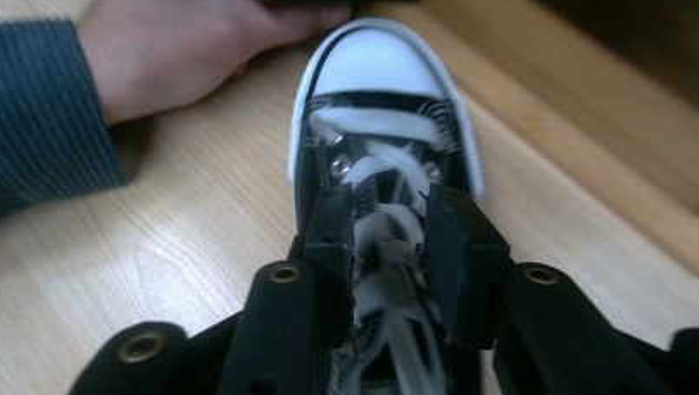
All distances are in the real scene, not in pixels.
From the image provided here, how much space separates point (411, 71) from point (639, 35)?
0.519 feet

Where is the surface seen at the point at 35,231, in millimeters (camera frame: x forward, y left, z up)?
(200, 167, -18)

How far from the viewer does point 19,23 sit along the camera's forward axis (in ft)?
0.52

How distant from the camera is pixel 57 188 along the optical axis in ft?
0.60

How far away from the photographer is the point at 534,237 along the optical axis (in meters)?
0.19

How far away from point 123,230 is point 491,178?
19.9cm

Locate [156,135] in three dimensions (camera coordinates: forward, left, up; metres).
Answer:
(0.217, 0.111, 0.036)

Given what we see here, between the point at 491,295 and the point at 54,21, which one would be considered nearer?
the point at 491,295

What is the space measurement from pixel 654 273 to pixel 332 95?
0.597ft

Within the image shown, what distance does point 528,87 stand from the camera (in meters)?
0.22

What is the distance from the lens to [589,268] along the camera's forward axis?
7.34 inches

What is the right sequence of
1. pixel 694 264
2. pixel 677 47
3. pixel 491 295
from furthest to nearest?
pixel 677 47
pixel 694 264
pixel 491 295

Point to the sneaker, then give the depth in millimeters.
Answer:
(377, 66), 177 millimeters

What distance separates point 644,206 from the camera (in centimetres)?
18.7

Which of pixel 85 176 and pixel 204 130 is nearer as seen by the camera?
pixel 85 176

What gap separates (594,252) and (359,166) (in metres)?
0.13

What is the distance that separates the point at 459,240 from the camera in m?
0.08

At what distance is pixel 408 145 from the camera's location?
0.16 metres
